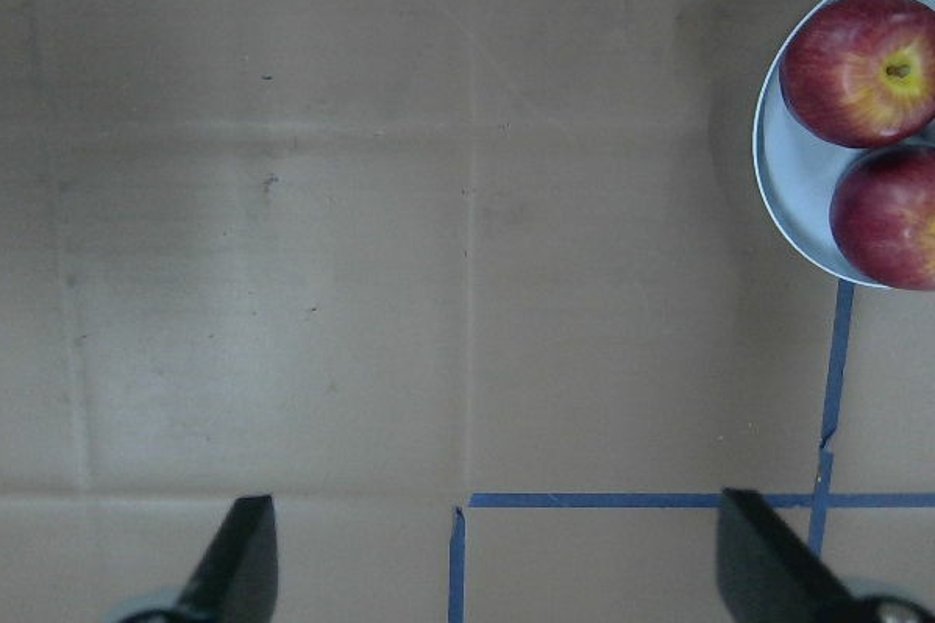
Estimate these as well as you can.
If the image centre were the origin and the x-axis pointed left, would the apple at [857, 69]'s x value be negative or positive?
A. positive
B. negative
B.
To tow the apple toward the nearer side edge of the picture, do you pull it left?
A. no
B. yes
A.
